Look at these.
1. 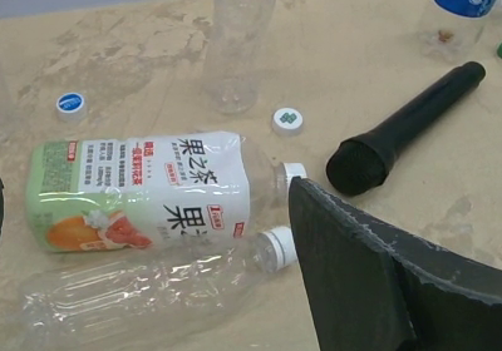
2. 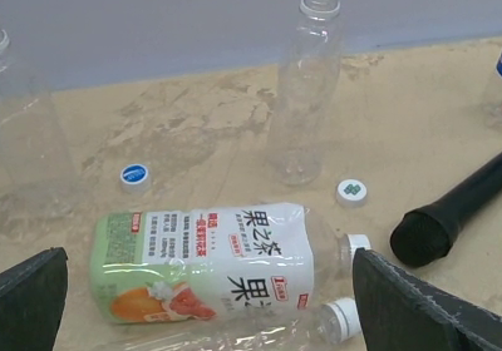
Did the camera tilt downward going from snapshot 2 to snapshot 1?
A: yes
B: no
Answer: A
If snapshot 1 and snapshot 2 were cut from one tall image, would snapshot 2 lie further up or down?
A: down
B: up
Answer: B
